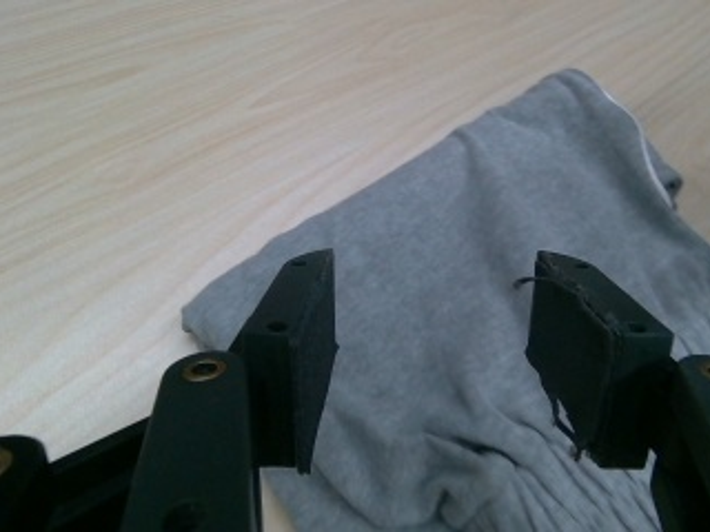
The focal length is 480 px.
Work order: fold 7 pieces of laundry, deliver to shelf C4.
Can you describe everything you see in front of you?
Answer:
A piece of soft grey fabric, possibly a garment, lies on a light wood-grain surface, with gathered folds toward the bottom and a white edge showing at the upper right. My two dark gripper fingers are in the foreground, on either side of the view, and the one on the right has a frayed dark strand on it.
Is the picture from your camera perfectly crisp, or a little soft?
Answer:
A little soft.
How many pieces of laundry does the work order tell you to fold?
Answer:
7 pieces.
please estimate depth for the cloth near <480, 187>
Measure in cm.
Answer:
21.8cm
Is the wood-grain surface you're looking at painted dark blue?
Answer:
No, it's a light, pale wood colour.
